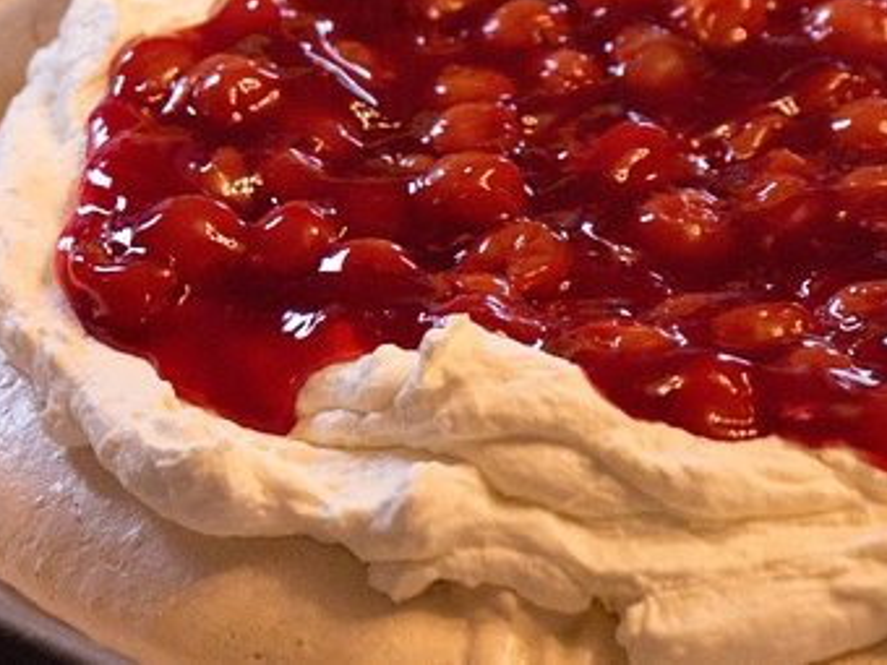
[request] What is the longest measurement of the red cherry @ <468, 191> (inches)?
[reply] 0.8 in.
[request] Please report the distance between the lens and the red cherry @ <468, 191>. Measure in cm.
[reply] 72.7 cm.
